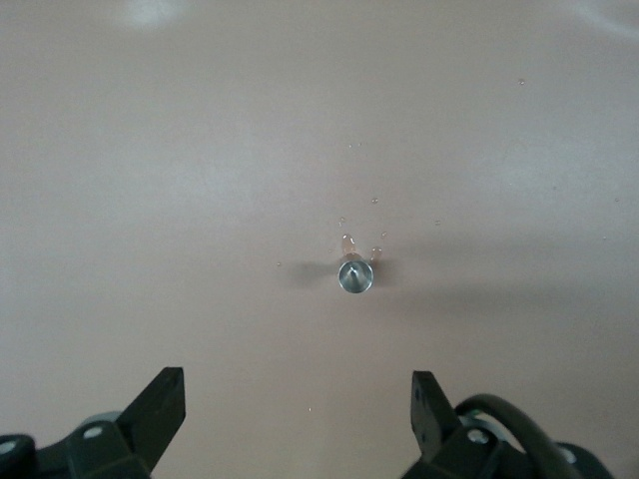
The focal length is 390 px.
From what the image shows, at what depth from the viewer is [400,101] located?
2.054ft

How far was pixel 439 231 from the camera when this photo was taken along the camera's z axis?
2.111 ft

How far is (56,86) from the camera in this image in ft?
2.11

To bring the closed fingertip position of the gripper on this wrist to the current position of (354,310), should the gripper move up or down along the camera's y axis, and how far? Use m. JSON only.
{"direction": "down", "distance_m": 0.052}

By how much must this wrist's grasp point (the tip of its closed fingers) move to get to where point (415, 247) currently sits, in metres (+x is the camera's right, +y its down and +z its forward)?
(0.166, -0.055, 0.483)

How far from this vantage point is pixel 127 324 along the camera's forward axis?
0.68 meters

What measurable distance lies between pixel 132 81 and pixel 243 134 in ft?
0.67

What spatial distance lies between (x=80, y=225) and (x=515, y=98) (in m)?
0.76

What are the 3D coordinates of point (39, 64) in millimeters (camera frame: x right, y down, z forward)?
(-472, -299, 640)

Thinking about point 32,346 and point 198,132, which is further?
point 32,346

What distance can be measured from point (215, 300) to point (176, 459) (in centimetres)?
30.5

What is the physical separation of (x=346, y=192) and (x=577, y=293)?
1.391ft

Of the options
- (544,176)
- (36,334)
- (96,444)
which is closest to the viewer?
(96,444)

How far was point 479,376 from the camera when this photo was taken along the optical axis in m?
0.66

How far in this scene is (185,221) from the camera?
2.148 feet

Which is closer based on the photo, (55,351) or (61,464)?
(61,464)

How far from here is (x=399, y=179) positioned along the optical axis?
638 mm

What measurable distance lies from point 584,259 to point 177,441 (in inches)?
30.51

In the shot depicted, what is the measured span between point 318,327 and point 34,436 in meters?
0.56

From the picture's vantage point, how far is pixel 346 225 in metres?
0.65

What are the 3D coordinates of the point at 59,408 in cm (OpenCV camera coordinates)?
(-47.6, 29.9, 69.4)

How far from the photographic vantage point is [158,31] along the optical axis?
629 mm

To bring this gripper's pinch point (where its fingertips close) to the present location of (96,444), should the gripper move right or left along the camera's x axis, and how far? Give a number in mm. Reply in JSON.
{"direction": "left", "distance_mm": 48}

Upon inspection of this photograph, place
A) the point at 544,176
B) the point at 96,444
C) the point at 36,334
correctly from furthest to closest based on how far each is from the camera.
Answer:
the point at 36,334, the point at 544,176, the point at 96,444

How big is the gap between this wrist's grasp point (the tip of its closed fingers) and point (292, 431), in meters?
0.59

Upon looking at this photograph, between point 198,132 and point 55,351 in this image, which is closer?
point 198,132

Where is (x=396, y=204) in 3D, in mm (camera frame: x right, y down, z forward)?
(123, -66, 642)
